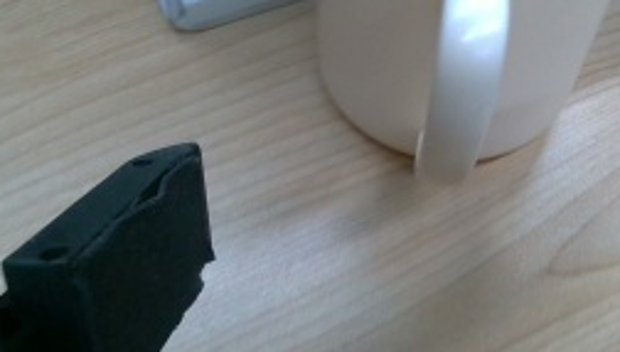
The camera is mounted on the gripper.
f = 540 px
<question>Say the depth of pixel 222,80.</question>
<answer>approximately 188 mm</answer>
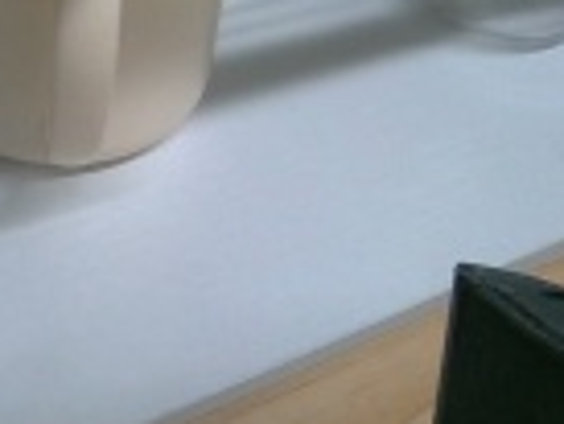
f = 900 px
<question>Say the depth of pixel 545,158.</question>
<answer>approximately 277 mm</answer>
